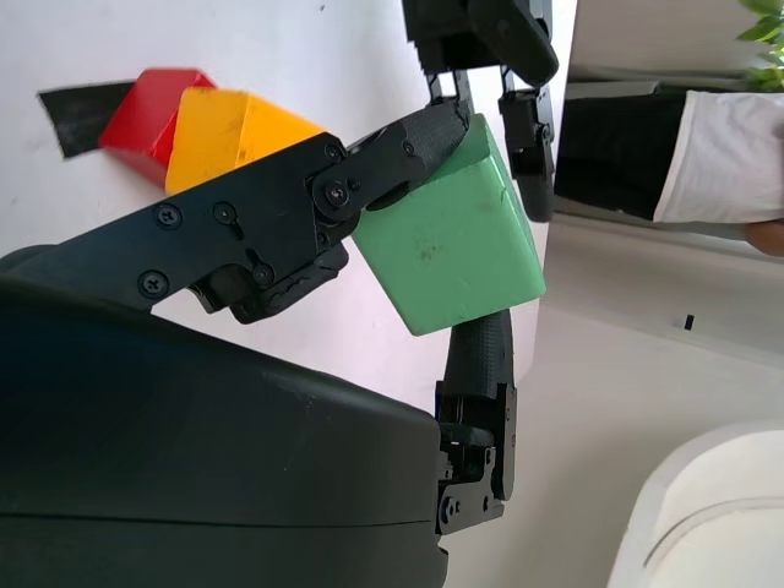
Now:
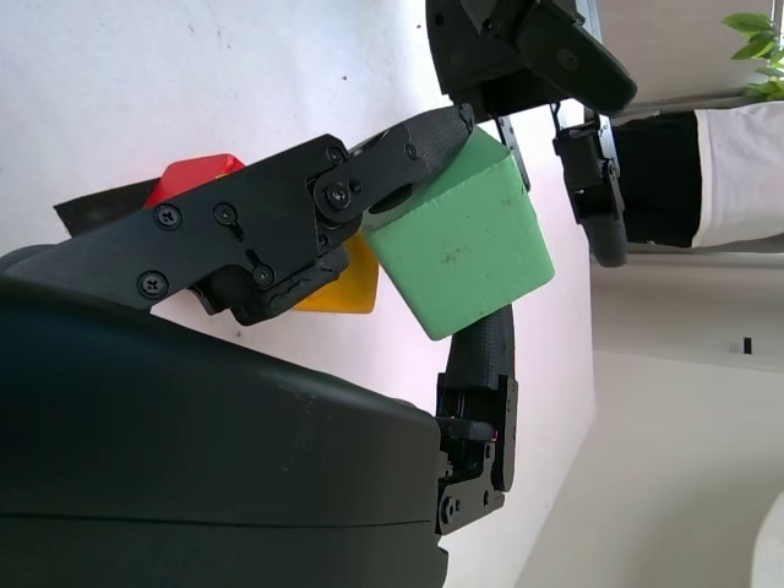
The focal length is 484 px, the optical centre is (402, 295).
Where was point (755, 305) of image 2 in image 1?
[704, 286]
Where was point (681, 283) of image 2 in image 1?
[643, 256]
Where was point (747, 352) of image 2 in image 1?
[688, 328]
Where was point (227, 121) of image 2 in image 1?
[203, 36]
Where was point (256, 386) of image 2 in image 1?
on the gripper
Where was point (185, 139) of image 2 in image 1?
[162, 47]
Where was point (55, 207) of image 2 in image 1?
[39, 94]
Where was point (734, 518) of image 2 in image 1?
[635, 467]
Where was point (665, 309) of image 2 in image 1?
[622, 278]
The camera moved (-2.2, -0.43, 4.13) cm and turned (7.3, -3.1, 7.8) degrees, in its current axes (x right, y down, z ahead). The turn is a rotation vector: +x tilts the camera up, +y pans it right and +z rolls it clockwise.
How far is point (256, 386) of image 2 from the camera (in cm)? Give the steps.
Match in image 1: it moves with the camera, so can't triangulate
Depth ≈ 6.2 cm
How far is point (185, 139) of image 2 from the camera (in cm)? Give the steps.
Match in image 1: (162, 47)
Lens distortion: small
Without the rotation = (162, 47) rotated by (-7.3, 3.1, -7.8) degrees = (180, 155)
Parallax in y = 155 - 139 = 16 px
Pixels from centre = 155 - 295 = -140 px
Depth = (focal length · move down - pixels from centre · move ahead) / parallax = (484 · (-0.43) - (-140) · 4.13) / 16 = (-208.12 - (-578.2)) / 16 = 370.08 / 16 = 23.1 cm
